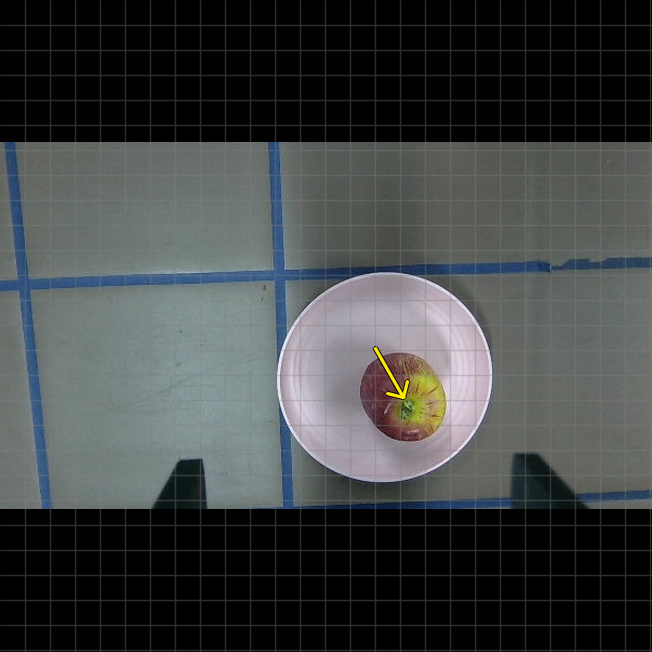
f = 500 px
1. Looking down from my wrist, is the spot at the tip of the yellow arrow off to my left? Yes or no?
no
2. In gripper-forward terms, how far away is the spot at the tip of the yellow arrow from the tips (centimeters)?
24.8 cm
